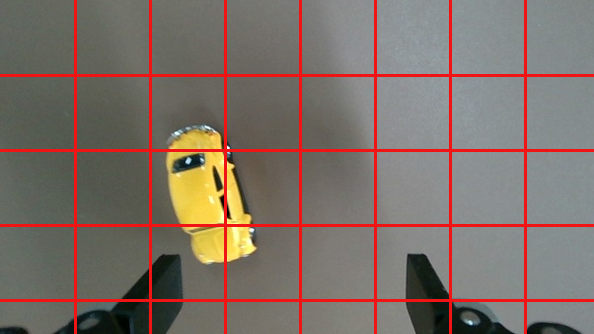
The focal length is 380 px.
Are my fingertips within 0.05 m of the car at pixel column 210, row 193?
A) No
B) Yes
A) No
